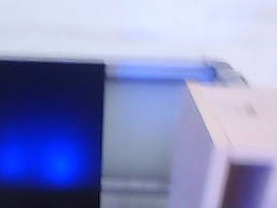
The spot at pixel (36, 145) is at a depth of 90 cm.
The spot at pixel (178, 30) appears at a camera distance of 99 cm.
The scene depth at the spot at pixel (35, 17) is 96 cm.
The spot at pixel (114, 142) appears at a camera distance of 105 cm.
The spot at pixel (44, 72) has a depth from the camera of 84 cm.
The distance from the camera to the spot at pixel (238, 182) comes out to 56 cm.
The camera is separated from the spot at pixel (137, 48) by 100 cm.
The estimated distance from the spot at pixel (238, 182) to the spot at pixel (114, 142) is 52 cm.
